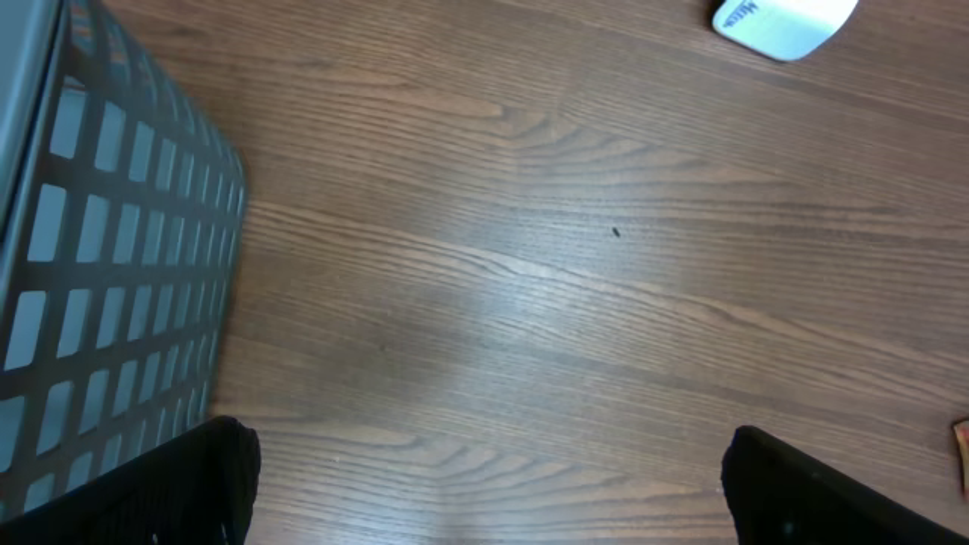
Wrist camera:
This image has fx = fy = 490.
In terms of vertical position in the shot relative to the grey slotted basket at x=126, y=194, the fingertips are further down.
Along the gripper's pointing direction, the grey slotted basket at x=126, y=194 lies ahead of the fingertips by 13.3 centimeters.
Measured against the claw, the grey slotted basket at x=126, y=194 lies left.
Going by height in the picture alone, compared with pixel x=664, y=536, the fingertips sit higher.
